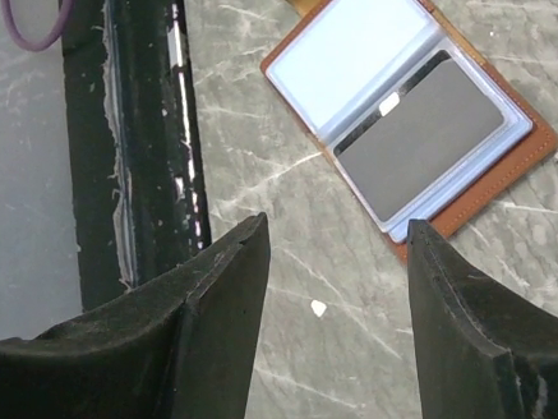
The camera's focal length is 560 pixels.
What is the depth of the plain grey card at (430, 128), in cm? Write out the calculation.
Real span ≈ 8.5 cm
Endpoints: (358, 188), (478, 89)
Apparent span = √((478 − 358)² + (188 − 89)²) = 156 px
Depth = focal length × real span ÷ apparent span = 560 × 8.5 ÷ 156 = 30.5 cm
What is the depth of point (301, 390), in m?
0.327
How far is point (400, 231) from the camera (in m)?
0.300
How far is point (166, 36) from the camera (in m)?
0.403
